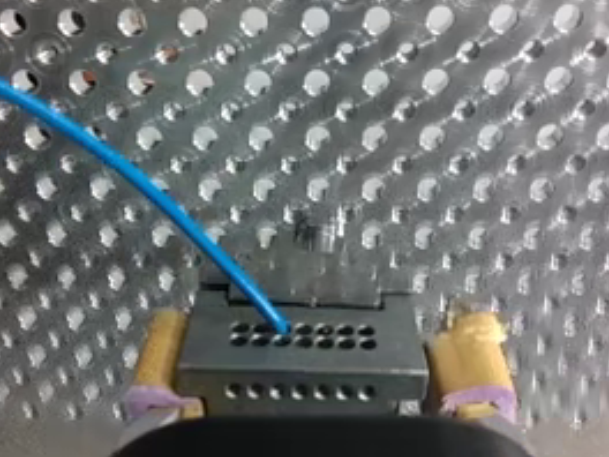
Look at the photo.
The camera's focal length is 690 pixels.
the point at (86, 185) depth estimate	27.0 centimetres
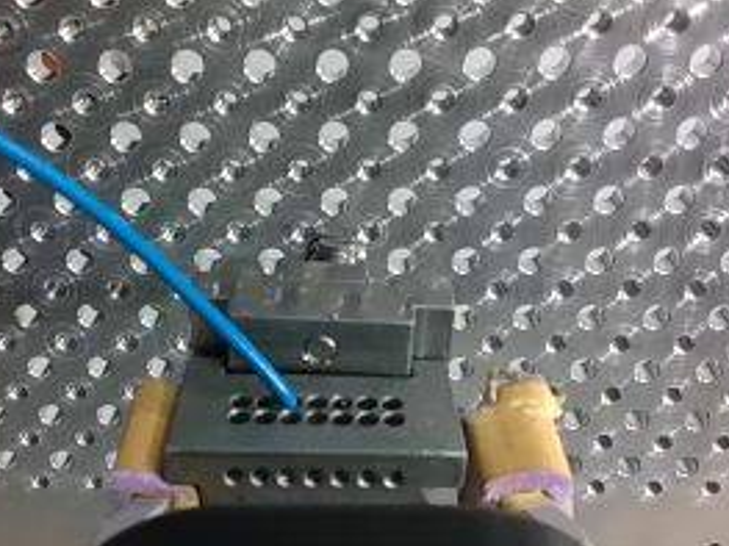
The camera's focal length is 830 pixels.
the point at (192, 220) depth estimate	26.3 centimetres
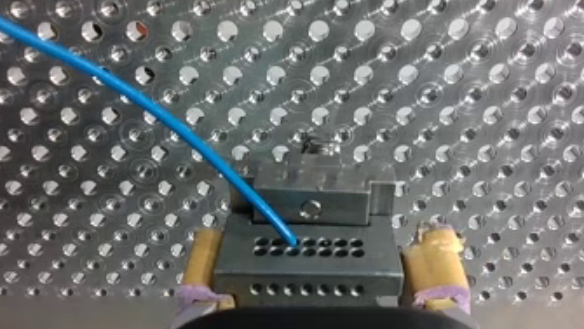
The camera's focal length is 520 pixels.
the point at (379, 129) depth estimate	26.1 centimetres
